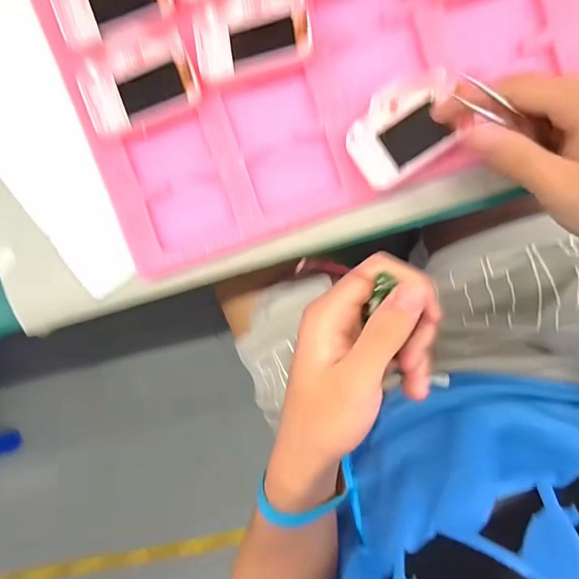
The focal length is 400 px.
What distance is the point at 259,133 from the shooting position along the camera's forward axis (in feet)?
1.051

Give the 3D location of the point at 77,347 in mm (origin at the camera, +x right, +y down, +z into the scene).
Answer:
(-633, 181, 1266)

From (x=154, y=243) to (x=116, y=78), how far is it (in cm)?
12.1

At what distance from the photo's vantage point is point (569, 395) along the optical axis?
1.232ft

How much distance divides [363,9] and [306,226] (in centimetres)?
15.8

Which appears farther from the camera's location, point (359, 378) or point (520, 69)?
point (520, 69)

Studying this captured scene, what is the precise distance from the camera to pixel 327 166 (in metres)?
0.312

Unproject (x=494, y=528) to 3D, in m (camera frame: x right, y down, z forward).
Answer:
(0.130, 0.152, 0.232)

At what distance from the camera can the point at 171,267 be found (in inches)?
13.13

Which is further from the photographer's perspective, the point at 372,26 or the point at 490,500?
the point at 372,26

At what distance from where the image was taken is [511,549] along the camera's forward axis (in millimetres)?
212

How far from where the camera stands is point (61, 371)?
4.042ft

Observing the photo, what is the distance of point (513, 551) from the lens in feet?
0.692

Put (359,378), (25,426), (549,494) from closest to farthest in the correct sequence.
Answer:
(359,378), (549,494), (25,426)

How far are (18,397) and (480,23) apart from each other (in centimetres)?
132.8

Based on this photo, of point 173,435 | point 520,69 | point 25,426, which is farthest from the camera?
point 173,435

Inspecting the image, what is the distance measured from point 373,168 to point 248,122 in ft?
0.336

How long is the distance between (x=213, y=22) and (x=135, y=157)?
0.370 feet

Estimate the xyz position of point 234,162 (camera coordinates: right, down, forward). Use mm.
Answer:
(-40, -96, 323)

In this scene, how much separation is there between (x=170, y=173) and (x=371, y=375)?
0.227 meters

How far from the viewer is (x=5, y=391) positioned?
1.133 metres

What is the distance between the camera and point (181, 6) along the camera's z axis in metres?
0.314

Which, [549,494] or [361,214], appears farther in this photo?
[361,214]
